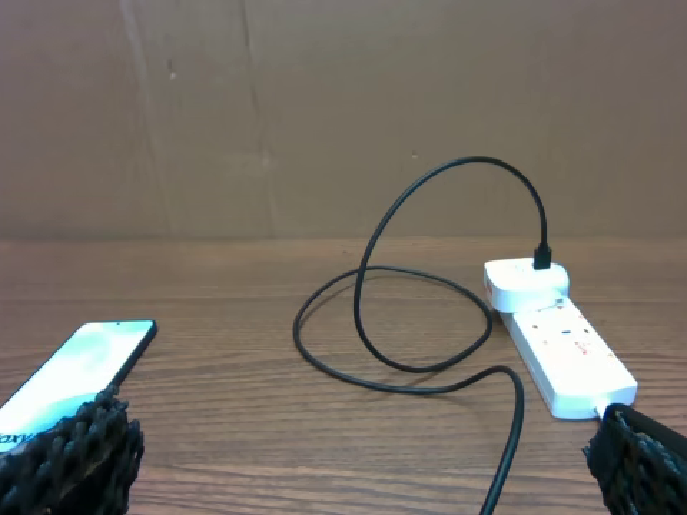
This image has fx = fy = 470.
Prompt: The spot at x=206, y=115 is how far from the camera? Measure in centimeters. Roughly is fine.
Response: 60 cm

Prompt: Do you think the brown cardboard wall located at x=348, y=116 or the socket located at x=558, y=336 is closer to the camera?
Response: the socket

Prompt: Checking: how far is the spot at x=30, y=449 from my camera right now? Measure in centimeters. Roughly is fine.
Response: 7 cm

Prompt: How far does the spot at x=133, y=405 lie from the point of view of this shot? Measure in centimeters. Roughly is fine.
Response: 37 cm

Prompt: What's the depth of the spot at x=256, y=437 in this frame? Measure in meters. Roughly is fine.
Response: 0.33 m

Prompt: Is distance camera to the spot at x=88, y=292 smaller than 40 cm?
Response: no

